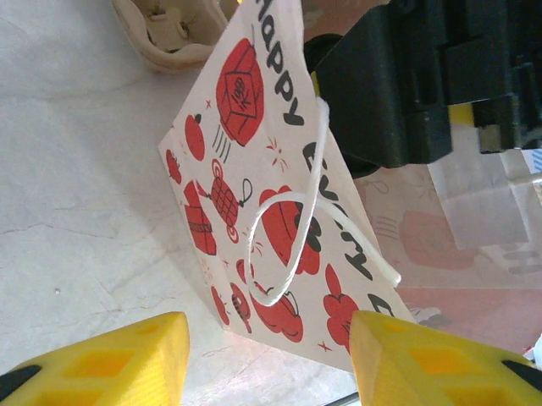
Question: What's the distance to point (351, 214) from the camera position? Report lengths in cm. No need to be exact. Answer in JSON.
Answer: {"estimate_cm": 13}

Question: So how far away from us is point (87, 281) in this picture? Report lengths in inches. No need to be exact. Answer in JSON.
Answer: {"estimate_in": 12}

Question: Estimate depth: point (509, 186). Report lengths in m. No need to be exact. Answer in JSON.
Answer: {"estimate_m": 0.20}

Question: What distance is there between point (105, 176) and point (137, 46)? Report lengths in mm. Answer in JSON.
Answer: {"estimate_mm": 126}

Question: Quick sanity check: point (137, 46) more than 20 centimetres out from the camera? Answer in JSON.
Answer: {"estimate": true}

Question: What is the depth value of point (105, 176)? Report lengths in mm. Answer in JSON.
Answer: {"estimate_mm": 322}

